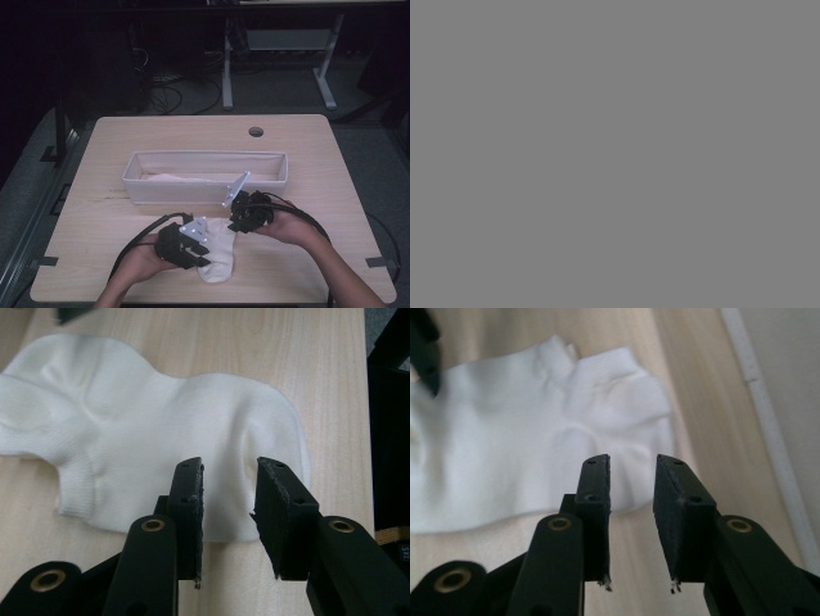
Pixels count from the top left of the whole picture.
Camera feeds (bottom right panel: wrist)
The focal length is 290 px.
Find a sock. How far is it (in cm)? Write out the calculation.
Position in the image: (523, 462)
Edge pixels: (505, 357), (523, 514)
Apparent size = √((523 - 505)² + (514 - 357)²) = 158 px
True size ≈ 8.6 cm
Distance from the camera = focal length × true size / apparent size = 290 × 8.6 / 158 = 15.8 cm
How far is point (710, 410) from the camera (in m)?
0.154
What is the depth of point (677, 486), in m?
0.080
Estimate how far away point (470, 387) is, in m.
0.156
